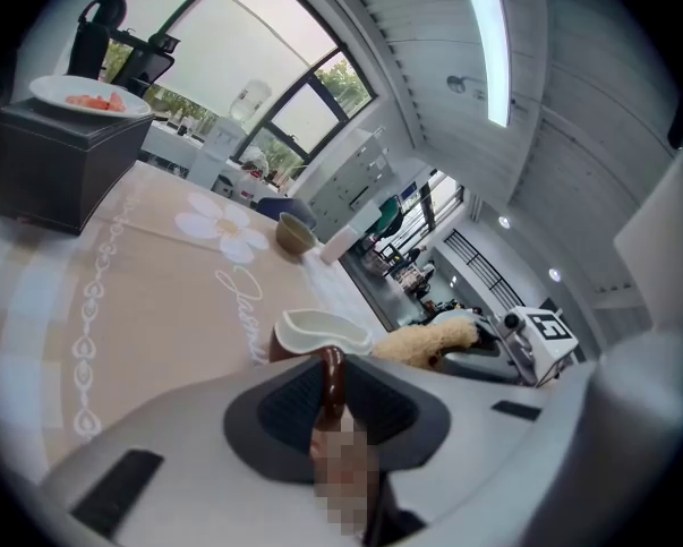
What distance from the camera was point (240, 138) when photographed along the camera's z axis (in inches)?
51.11

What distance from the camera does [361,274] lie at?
314.3 centimetres

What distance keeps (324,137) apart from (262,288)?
2922 mm

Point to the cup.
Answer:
(319, 331)

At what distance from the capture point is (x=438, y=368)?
0.124 metres

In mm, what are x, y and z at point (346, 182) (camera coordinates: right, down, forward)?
(72, -1296, 2265)

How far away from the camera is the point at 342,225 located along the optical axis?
2.865 m

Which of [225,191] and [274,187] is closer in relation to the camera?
[225,191]

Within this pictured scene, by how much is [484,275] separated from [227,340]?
5.551 m

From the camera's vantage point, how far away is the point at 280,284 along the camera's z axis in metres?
0.275

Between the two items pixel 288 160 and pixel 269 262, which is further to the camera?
pixel 288 160

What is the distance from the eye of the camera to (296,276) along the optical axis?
12.99 inches

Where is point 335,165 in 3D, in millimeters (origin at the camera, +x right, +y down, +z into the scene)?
(-66, -1455, 2075)

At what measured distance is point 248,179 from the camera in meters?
1.786

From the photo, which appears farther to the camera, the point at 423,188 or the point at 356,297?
the point at 423,188

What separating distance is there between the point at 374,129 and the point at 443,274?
13.170 feet

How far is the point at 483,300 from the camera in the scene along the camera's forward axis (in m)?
3.837

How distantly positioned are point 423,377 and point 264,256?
0.300 m
